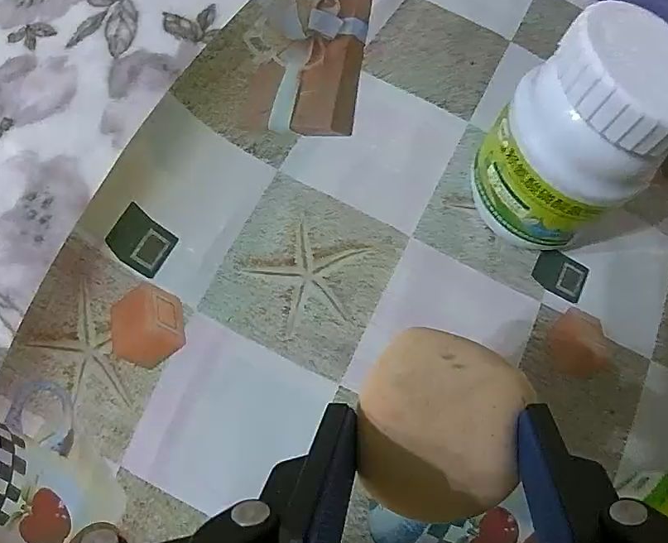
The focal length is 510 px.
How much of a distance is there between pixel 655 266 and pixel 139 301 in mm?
231

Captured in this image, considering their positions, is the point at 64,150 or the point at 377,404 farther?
the point at 64,150

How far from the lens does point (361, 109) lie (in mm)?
223

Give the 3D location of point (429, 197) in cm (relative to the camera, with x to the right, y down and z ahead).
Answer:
(4.0, -3.2, 21.2)

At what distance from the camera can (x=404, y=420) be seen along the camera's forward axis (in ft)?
0.37

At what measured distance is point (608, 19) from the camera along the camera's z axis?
0.399ft

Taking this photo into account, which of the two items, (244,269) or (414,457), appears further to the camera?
(244,269)

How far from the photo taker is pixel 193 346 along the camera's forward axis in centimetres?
18.6

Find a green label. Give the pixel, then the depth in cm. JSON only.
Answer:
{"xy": [525, 189], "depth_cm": 16.7}

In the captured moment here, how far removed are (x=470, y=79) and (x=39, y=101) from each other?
0.22m

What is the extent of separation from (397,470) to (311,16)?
20.9 centimetres

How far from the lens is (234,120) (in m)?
0.21

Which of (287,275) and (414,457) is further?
(287,275)

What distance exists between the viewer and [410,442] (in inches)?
4.36

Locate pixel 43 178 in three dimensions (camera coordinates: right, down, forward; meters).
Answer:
(-0.136, -0.043, 0.205)

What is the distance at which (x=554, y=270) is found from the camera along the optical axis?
206 millimetres

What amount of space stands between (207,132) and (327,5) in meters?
0.09

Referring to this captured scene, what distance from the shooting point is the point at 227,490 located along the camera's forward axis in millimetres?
172
